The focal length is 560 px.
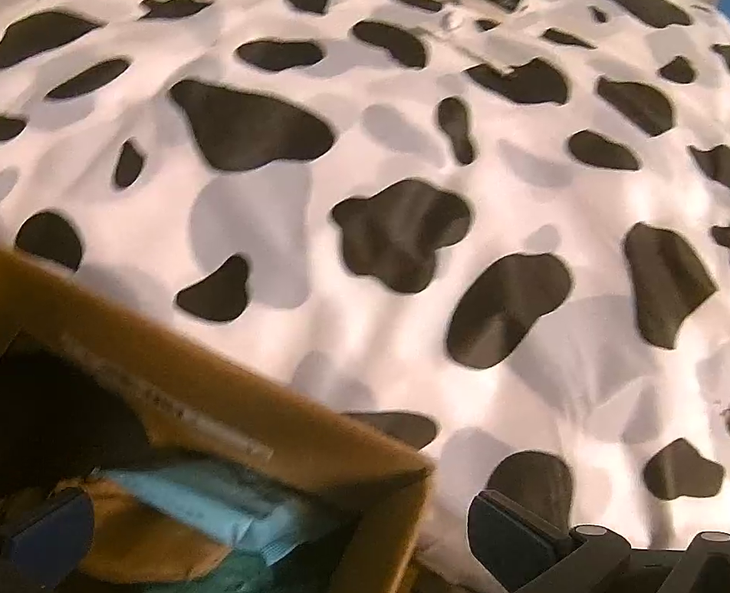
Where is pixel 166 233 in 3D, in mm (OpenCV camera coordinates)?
(-102, -34, 285)

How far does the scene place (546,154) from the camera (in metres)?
0.35

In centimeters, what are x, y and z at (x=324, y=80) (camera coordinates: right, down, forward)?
(-2.3, -14.2, 35.9)

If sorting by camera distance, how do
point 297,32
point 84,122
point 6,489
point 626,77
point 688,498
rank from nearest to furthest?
point 688,498 < point 6,489 < point 84,122 < point 297,32 < point 626,77

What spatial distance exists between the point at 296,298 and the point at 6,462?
192mm

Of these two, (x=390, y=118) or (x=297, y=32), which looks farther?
(x=297, y=32)

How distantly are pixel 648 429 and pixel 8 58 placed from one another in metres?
0.46

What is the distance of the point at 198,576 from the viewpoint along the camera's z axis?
232mm

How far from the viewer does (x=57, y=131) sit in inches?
11.80

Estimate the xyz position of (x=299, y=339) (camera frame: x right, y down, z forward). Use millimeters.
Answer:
(-31, 20, 274)

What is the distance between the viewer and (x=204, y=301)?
278 millimetres

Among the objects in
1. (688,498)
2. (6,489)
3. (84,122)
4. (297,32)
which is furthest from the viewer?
(297,32)

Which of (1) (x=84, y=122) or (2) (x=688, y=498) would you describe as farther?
(1) (x=84, y=122)

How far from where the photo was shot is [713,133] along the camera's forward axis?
1.301 feet

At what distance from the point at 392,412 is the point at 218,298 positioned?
0.10 meters

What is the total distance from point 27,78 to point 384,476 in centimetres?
33.3

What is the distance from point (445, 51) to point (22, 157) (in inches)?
11.97

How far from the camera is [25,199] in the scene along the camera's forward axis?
28.7cm

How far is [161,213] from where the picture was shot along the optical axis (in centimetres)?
28.8

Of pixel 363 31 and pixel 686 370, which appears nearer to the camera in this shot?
pixel 686 370

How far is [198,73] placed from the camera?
13.48 inches

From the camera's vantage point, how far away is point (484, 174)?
326mm

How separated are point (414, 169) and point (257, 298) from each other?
11.6cm
